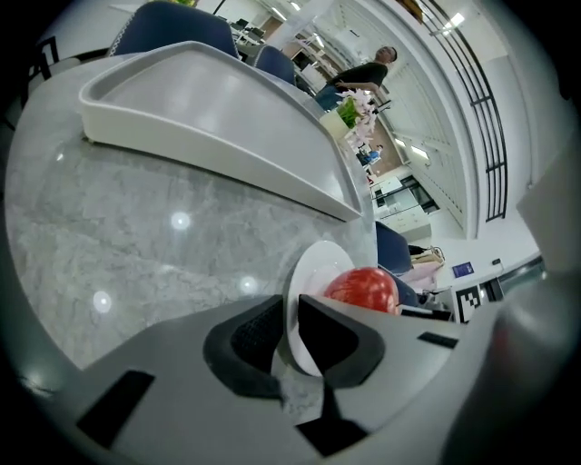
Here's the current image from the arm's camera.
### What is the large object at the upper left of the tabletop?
It is a shallow white tray with raised edges.

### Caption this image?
Gripper over a marbled table

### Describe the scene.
A gripper reaches over a shiny grey marbled table, with a white plate and a round red object near its fingers. A long, shallow white tray sits further back, beside a vase of pale flowers. Behind the table are dark blue chairs, a person in dark clothing and a bright, open office-like room.

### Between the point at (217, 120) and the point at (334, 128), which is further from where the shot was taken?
point at (334, 128)

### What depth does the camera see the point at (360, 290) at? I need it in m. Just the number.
0.116

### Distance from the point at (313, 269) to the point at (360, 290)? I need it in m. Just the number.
0.052

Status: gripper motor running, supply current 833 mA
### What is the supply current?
833 mA

